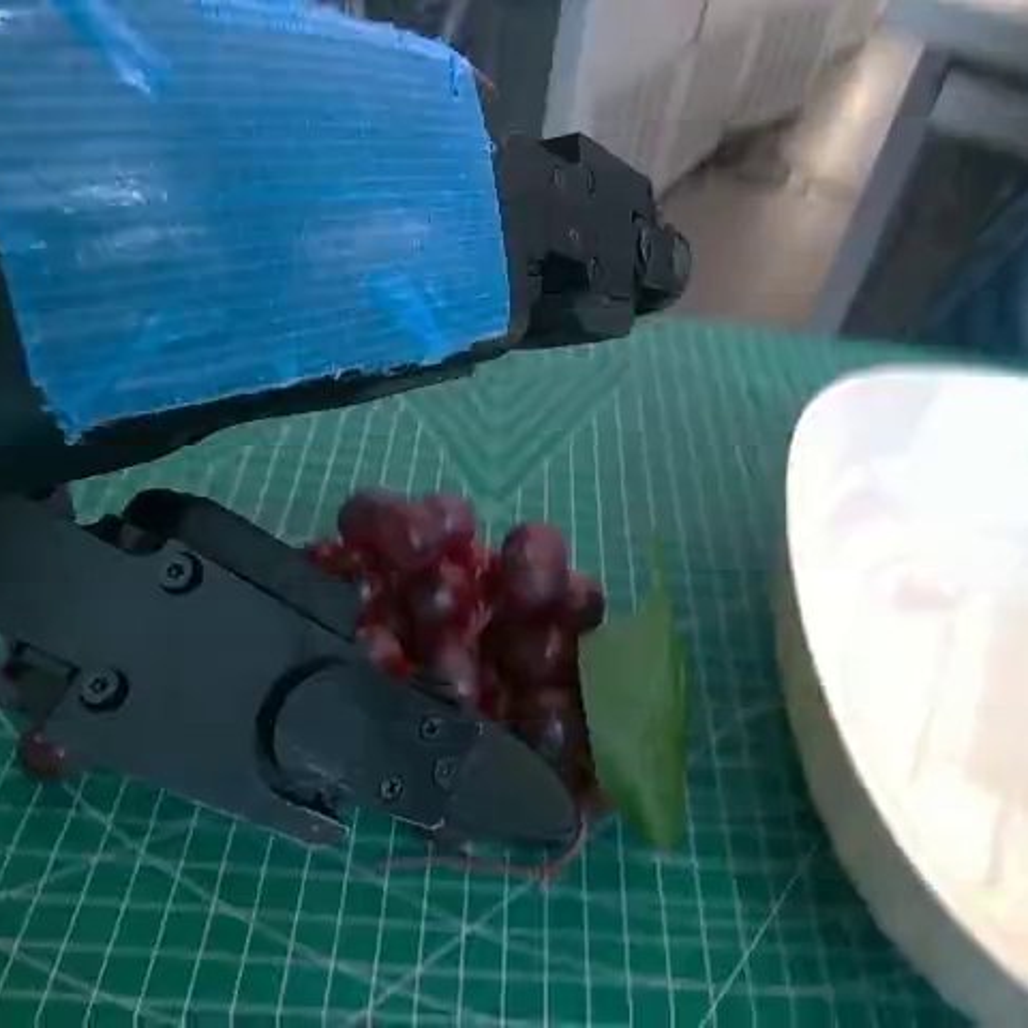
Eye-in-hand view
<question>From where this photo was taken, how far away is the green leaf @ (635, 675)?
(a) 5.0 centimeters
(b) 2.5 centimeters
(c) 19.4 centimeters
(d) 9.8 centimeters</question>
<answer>(c) 19.4 centimeters</answer>
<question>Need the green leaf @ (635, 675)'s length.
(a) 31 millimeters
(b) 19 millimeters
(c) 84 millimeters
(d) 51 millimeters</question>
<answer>(d) 51 millimeters</answer>
